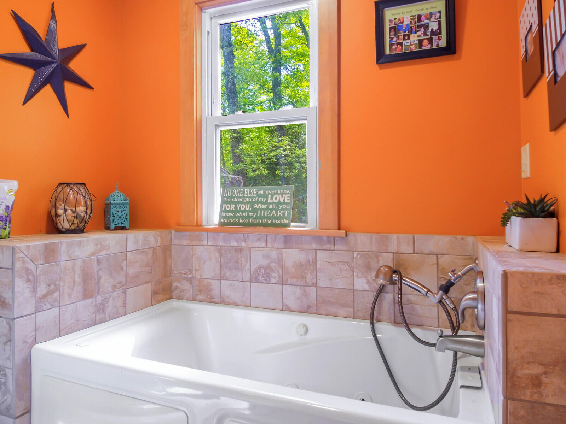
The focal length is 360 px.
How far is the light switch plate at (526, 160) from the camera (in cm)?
129.0
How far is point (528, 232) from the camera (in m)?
0.92
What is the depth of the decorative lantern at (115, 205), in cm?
195.2
